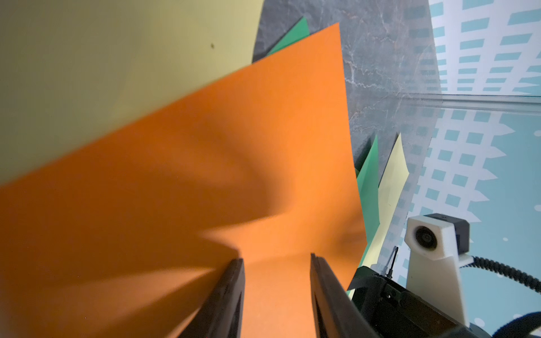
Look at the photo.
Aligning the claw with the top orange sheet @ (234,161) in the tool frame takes 0.6 in to the left and 2.1 in up.
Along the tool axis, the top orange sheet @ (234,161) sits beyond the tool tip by 0.3 in.
